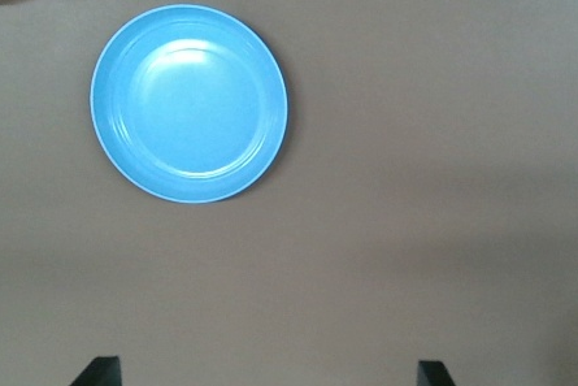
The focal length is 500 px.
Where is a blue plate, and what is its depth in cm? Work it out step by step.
Location: (187, 90)
Opposite edges: (188, 5), (188, 202)
Size in pixels = 202 - 5 = 197 px
Actual size ~ 19.8 cm
Depth = focal length * actual size / size in pixels = 500 * 19.8 / 197 = 50.3 cm
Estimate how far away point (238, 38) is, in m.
0.502
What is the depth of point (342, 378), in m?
0.602
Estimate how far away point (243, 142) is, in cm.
52.9
